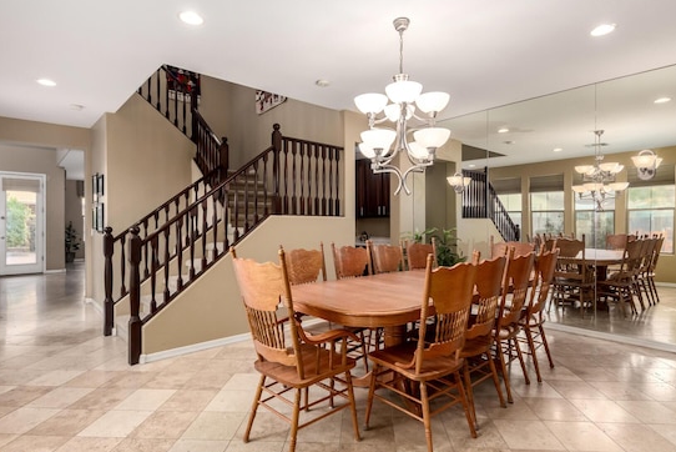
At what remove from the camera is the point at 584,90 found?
13.7 ft

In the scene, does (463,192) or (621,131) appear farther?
(463,192)

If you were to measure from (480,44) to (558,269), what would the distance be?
3204 mm

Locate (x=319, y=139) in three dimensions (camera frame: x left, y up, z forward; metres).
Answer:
(0.26, 1.27, 5.54)

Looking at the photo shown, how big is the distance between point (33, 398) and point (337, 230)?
340cm

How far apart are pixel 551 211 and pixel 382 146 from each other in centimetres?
308

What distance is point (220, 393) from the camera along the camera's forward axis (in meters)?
2.85

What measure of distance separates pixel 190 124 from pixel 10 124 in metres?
2.34

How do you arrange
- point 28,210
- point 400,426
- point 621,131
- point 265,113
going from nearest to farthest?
point 400,426
point 621,131
point 265,113
point 28,210

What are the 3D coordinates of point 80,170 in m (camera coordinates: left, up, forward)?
(7.02, 1.52, 10.46)

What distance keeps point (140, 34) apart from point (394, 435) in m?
3.37

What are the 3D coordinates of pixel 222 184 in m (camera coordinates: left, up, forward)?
(1.21, 0.44, 4.01)

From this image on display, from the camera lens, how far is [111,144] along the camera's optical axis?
5125 millimetres

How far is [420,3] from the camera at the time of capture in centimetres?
250

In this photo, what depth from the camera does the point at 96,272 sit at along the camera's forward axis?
554cm

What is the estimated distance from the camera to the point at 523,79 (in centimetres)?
394

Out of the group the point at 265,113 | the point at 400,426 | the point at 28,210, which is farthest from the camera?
the point at 28,210

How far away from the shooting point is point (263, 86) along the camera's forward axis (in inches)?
165

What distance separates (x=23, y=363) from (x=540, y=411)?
425cm

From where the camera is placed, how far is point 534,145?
523 centimetres

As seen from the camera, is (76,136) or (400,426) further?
(76,136)

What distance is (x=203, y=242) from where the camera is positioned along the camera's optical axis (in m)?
3.95

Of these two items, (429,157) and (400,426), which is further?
(429,157)
